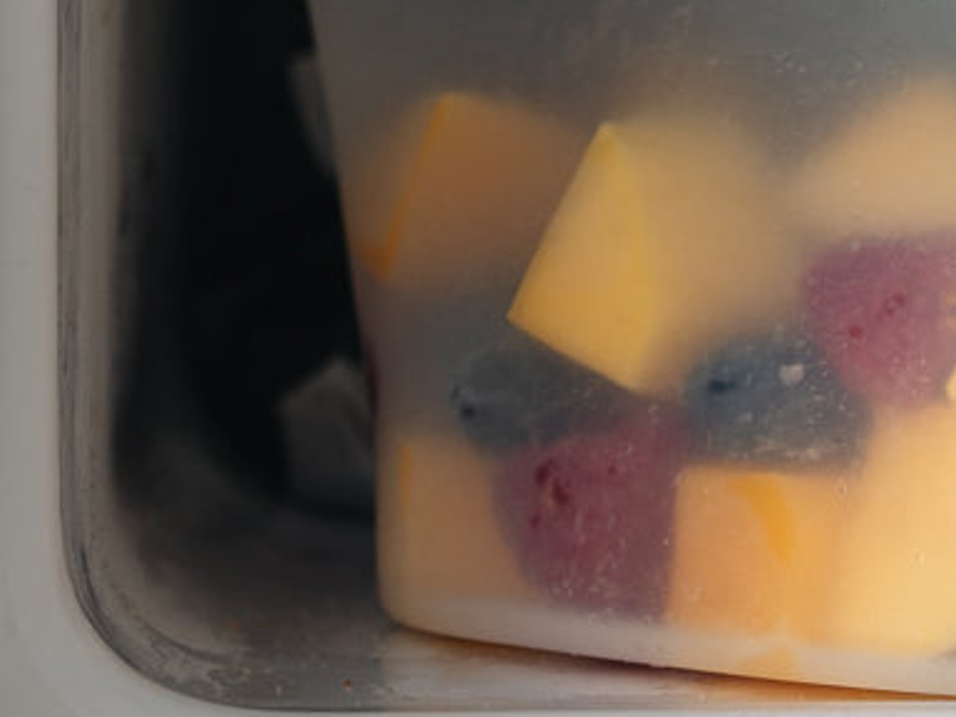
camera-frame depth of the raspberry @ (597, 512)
Approximately 37.5cm

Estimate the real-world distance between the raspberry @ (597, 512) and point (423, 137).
Approximately 5.4cm

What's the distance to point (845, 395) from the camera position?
Approximately 36.6cm

